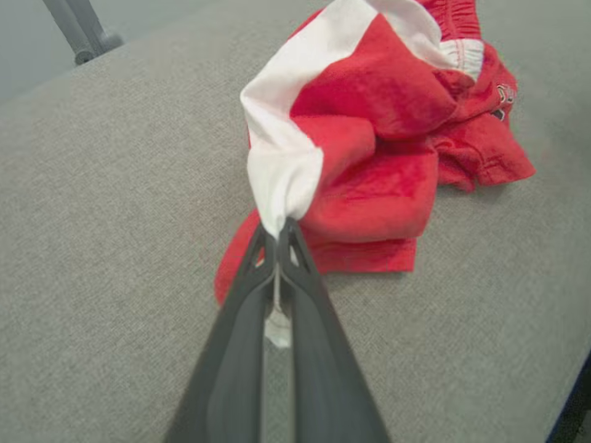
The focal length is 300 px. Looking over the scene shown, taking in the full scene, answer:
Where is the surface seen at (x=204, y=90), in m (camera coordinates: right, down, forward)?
(-0.079, -0.115, 0.253)

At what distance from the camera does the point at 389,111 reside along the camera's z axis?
14.7 cm

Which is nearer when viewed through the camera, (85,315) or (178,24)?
(85,315)

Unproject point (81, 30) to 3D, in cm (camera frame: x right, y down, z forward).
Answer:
(-38.4, -34.6, 48.6)

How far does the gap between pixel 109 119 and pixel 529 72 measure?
0.386m

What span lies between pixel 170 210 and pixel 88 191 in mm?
64

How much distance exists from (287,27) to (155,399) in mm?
342

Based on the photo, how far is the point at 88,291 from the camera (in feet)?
0.540

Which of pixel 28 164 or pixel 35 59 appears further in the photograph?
pixel 35 59

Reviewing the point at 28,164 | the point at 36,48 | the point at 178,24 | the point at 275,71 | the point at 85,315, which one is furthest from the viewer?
the point at 36,48

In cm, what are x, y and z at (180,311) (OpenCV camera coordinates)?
(-6.4, 5.0, 16.5)

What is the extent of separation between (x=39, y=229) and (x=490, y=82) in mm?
312

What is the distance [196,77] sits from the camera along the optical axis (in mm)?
262

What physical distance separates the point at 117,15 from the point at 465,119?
63.8cm

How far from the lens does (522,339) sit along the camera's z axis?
188 mm

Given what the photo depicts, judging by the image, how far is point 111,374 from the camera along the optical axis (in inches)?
5.82

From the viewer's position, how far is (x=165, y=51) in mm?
288

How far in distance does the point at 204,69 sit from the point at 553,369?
33.8 cm

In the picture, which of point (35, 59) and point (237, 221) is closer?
point (237, 221)

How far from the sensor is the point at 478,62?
17.5cm

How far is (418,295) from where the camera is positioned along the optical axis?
18.6 cm

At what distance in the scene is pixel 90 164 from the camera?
0.207 meters

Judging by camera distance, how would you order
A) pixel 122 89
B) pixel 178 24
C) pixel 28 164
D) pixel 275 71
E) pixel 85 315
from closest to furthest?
1. pixel 275 71
2. pixel 85 315
3. pixel 28 164
4. pixel 122 89
5. pixel 178 24
